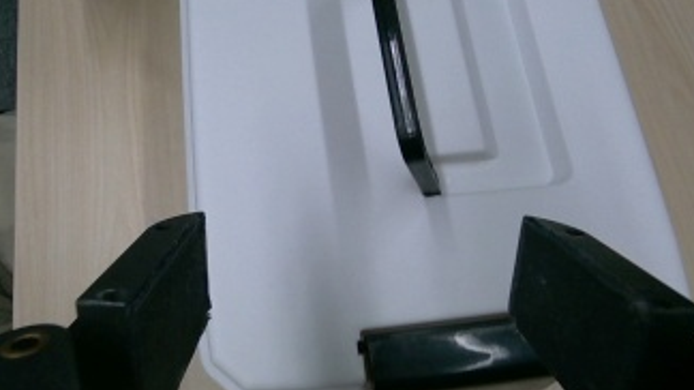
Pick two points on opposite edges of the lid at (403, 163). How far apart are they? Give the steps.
Actual size ≈ 17.7 cm
Edge pixels: (189, 181), (646, 143)
Apparent size = √((646 - 189)² + (181 - 143)²) = 459 px
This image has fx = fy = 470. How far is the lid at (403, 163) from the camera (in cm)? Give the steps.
Distance from the camera = focal length × actual size / apparent size = 470 × 17.7 / 459 = 18.1 cm
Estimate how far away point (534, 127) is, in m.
0.188
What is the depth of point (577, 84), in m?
0.188
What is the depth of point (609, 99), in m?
0.186
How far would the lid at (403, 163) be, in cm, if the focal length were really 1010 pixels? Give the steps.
Distance from the camera = focal length × actual size / apparent size = 1010 × 17.7 / 459 = 38.9 cm
